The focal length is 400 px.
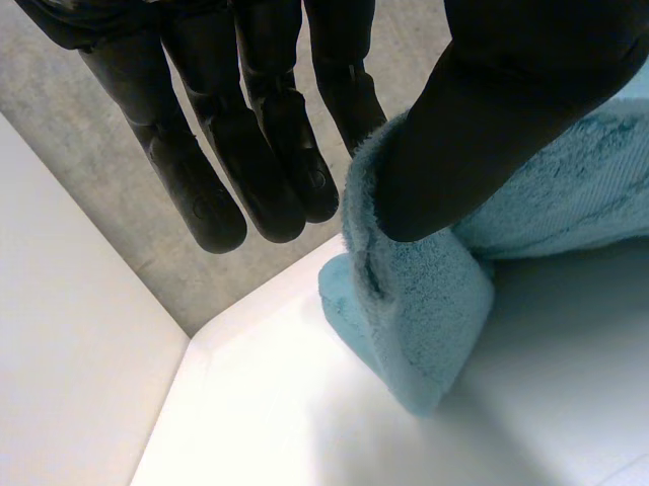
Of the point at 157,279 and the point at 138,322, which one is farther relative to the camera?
the point at 157,279

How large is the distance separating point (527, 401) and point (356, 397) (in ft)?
0.374

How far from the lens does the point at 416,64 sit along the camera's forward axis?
0.631 meters

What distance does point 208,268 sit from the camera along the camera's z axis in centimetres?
65.7

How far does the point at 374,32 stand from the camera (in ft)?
2.009

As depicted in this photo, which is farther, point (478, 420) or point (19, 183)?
point (19, 183)

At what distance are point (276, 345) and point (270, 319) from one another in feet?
0.280

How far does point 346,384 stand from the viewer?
291mm

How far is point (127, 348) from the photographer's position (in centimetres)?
48.7

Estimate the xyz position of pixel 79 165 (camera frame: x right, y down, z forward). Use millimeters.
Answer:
(-371, -122, 596)

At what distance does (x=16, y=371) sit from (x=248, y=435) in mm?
211

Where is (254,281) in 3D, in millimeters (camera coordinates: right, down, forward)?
(-120, 60, 671)

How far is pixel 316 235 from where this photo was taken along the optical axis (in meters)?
0.669

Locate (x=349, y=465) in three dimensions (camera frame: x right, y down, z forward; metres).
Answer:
(0.014, 0.124, 0.224)

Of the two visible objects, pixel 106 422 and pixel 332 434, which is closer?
pixel 332 434

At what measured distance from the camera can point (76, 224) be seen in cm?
56.0

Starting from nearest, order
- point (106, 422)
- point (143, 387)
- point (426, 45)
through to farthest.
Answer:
point (106, 422) < point (143, 387) < point (426, 45)

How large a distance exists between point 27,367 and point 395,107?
581 mm

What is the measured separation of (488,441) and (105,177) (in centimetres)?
61.9

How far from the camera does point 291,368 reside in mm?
359

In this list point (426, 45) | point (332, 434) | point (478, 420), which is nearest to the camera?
point (478, 420)

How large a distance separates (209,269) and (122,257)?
13.7cm

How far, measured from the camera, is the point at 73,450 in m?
0.336
